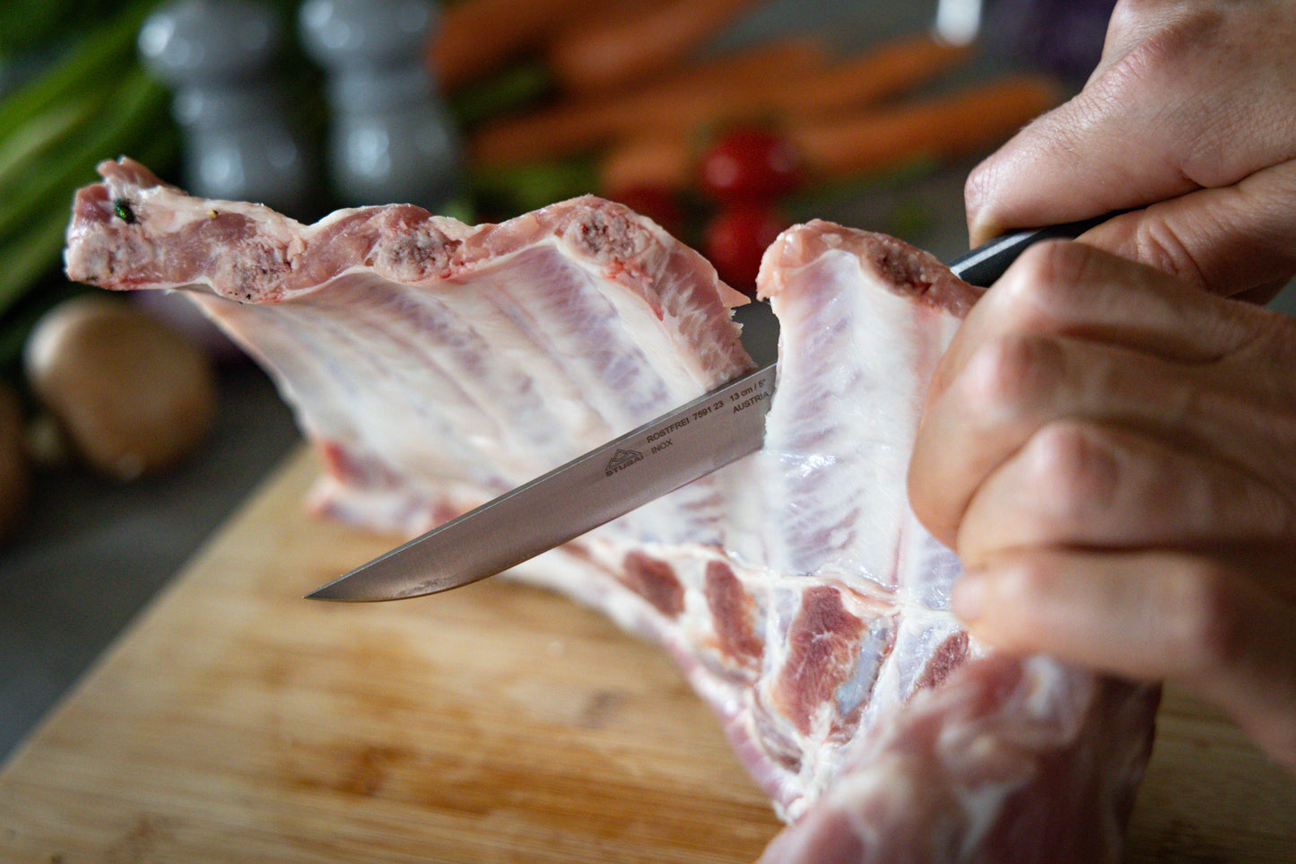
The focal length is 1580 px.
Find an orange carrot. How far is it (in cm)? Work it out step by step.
Position in the image: (719, 96)
Edge pixels: (471, 147), (964, 49)
Size in pixels = sqrt((964 - 471)^2 + (147 - 49)^2) = 503 px
Real size ≈ 19.2 cm
Distance = focal length * real size / size in pixels = 1580 * 19.2 / 503 = 60.3 cm
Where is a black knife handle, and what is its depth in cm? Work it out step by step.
Position in the image: (1011, 248)
Edge pixels: (954, 274), (1115, 213)
Size in pixels = sqrt((1115 - 954)^2 + (274 - 213)^2) = 172 px
Real size ≈ 3.3 cm
Distance = focal length * real size / size in pixels = 1580 * 3.3 / 172 = 30.3 cm
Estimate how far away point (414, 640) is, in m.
0.362
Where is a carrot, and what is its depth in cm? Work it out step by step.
Position in the image: (854, 137)
Edge pixels: (602, 173), (1056, 99)
Size in pixels = sqrt((1056 - 602)^2 + (173 - 99)^2) = 460 px
Real size ≈ 16.6 cm
Distance = focal length * real size / size in pixels = 1580 * 16.6 / 460 = 57.0 cm
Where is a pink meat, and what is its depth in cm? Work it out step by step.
Position in the image: (704, 557)
Edge pixels: (128, 160), (1132, 798)
Size in pixels = sqrt((1132 - 128)^2 + (798 - 160)^2) = 1190 px
Real size ≈ 23.2 cm
Distance = focal length * real size / size in pixels = 1580 * 23.2 / 1190 = 30.8 cm
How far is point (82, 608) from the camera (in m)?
0.411
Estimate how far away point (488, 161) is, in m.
0.575
